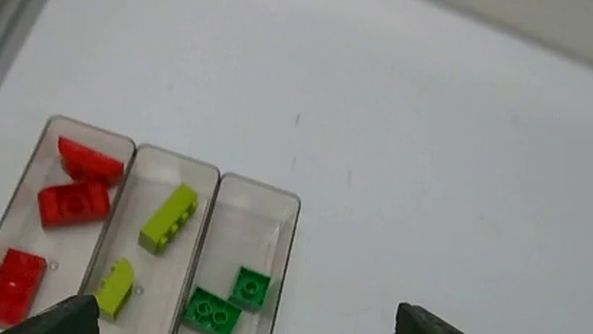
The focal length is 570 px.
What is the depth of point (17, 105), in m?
0.552
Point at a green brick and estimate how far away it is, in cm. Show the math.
Location: (210, 314)
Edges: (187, 302), (235, 326)
Span in the image = sqrt((235 - 187)^2 + (326 - 302)^2) = 54 px
Physical span: about 4.8 cm
Distance from the camera = focal length * physical span / span in the image = 570 * 4.8 / 54 = 50.7 cm
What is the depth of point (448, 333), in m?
0.116
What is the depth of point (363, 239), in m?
0.597
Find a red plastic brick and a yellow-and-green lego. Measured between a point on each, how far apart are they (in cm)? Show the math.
Red plastic brick: at (82, 163), depth: about 51.0 cm
Yellow-and-green lego: at (177, 208), depth: about 51.7 cm
Gap across the image: about 9.4 cm
Depth gap = 51.7 - 51.0 = 0.7 cm
Straight-line distance = sqrt(gap across the image^2 + depth gap^2) = sqrt(9.4^2 + 0.7^2) = 9.4 cm
